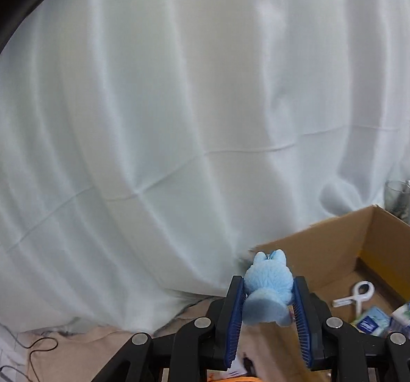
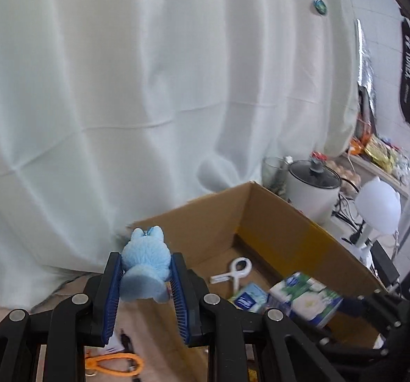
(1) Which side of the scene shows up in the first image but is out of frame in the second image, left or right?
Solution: left
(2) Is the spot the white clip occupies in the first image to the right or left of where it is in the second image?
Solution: right
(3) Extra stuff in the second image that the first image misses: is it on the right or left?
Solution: right
